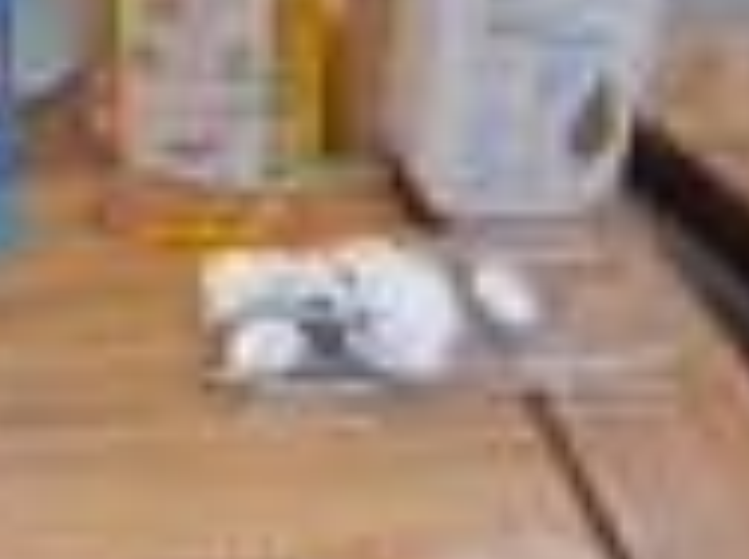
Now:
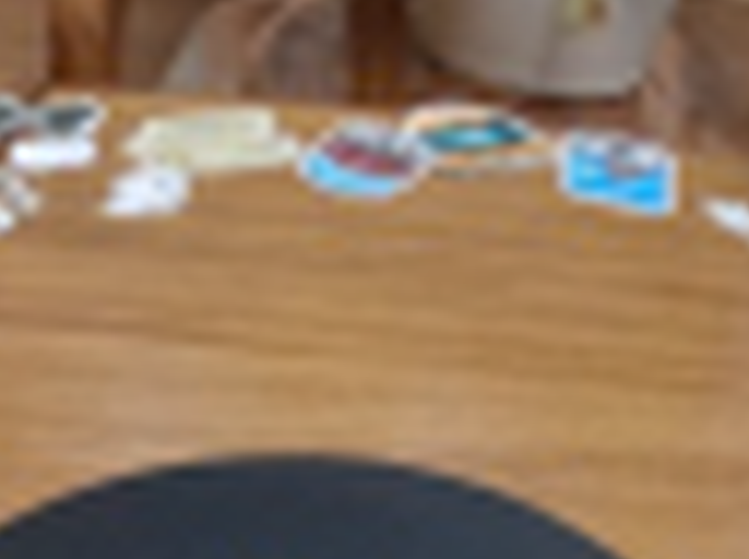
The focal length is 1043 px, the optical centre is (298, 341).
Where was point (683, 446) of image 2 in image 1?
out of view
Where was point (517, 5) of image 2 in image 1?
out of view
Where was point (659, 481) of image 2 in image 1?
out of view
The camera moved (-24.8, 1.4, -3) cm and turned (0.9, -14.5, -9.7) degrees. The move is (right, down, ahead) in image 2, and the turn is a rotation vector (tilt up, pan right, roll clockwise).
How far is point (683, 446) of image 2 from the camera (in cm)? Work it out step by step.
Match in image 1: out of view, so can't triangulate
Depth by eye ≈ 28.8 cm
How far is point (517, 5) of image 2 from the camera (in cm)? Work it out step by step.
Match in image 1: out of view, so can't triangulate
Depth by eye ≈ 79.5 cm
